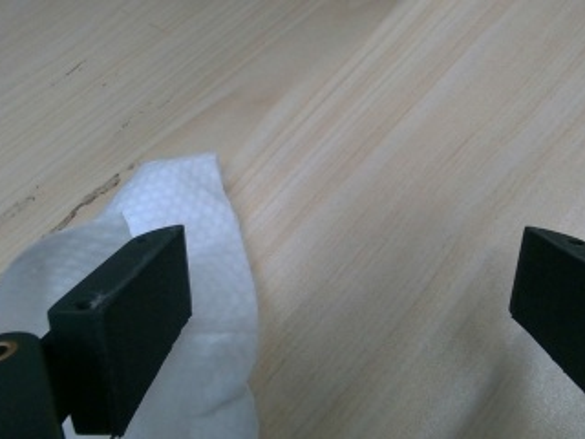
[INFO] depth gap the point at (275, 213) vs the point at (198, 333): 4.2 centimeters
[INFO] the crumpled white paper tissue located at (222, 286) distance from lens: 11.5 centimeters
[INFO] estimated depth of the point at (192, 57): 19.3 centimeters
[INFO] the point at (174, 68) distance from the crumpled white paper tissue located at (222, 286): 12.4 centimeters
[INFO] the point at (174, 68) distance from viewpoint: 19.2 centimeters
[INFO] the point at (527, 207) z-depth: 12.4 centimeters
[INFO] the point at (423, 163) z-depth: 13.9 centimeters
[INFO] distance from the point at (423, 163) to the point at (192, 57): 12.3 centimeters
